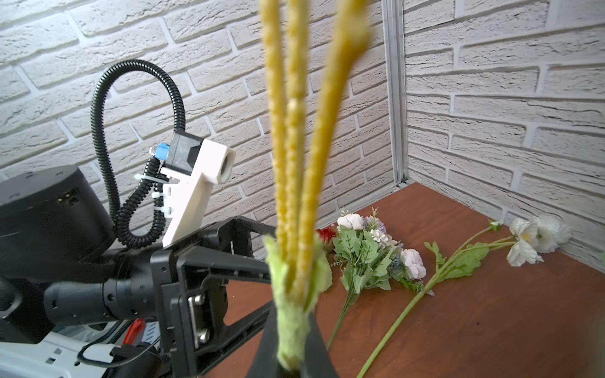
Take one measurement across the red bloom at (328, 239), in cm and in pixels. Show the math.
Real span ≈ 5.3 cm
Opposite edges: (324, 228), (333, 249)
Span in pixels = √((333 − 324)² + (249 − 228)²) = 23 px
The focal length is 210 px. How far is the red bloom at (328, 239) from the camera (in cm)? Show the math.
Distance from the camera = focal length × real span / span in pixels = 210 × 5.3 / 23 = 48.4 cm
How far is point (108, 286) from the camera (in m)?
0.16
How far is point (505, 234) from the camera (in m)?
0.45
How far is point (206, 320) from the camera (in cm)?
12.8
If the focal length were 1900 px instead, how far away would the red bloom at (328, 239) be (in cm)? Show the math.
Distance from the camera = focal length × real span / span in pixels = 1900 × 5.3 / 23 = 437.8 cm
